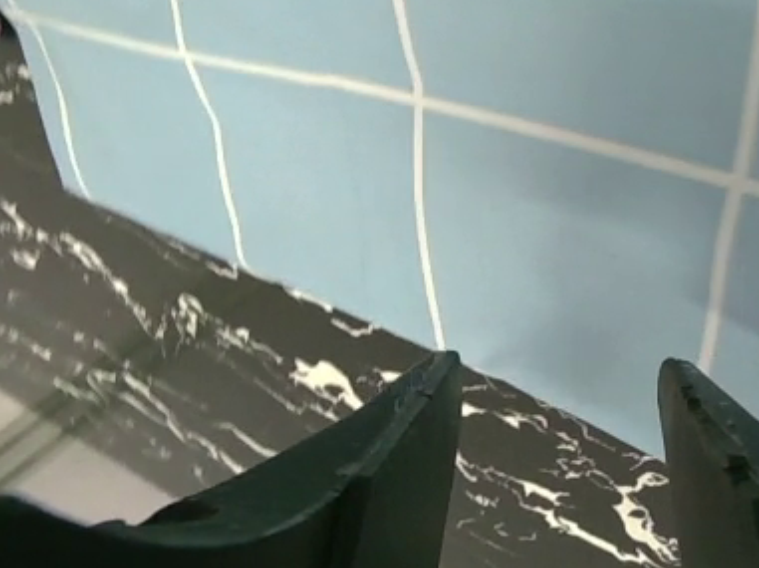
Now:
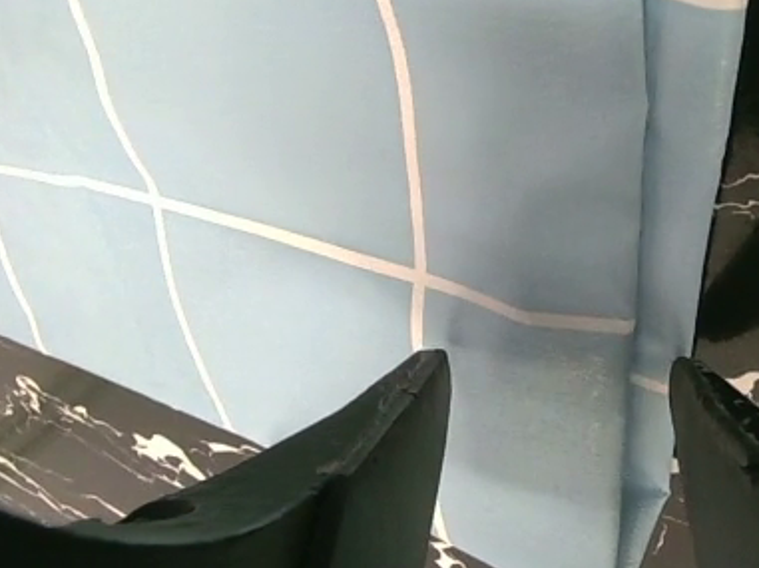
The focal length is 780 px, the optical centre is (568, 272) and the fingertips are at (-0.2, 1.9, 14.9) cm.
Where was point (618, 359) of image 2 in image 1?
out of view
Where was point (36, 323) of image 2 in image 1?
[240, 229]
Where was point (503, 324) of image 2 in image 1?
out of view
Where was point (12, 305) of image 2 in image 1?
[218, 210]
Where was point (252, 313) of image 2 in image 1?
[504, 224]
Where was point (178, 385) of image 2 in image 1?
[391, 299]
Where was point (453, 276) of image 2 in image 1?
out of view
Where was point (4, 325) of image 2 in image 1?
[201, 236]
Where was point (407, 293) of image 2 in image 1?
[717, 200]
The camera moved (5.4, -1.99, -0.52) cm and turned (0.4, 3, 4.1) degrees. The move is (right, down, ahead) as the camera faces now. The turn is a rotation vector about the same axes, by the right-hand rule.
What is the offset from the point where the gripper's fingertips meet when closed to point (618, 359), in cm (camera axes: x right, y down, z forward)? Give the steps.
In image 1: out of view, so can't triangulate
Depth ≈ 15.3 cm
Right of the camera = (x - centre x) × depth / focal length = (618 - 568) × 15.3 / 780 = 1.0 cm
Down from the camera = (y - centre y) × depth / focal length = (359 - 272) × 15.3 / 780 = 1.7 cm
Offset = (right, down, depth) - fingertips = (1.0, 1.7, 15.3) - (-0.2, 1.9, 14.9) = (1.2, -0.2, 0.4) cm
Is that point where the fingertips would close? yes
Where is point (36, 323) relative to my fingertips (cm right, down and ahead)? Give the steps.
In image 1: (240, 229)
Lens distortion: small
Corrected for the turn = (240, 229) rotated by (-0.4, -3, -4.1) degrees = (189, 259)
Shift in x = 189 - 36 = 153 px
Pixels from centre = 189 - 568 = -379 px
Depth = (focal length × move right - pixels from centre × move ahead) / shift = (780 × 5.4 - (-379) × (-0.52)) / 153 = (4212 - 197.08) / 153 = 4014.92 / 153 = 26.2 cm
Right of the camera ≈ -18.1 cm
Down from the camera ≈ 1.8 cm
Offset = (right, down, depth) - fingertips = (-18.1, 1.8, 26.2) - (-0.2, 1.9, 14.9) = (-17.9, -0.1, 11.3) cm
Is that point where the fingertips would close? no
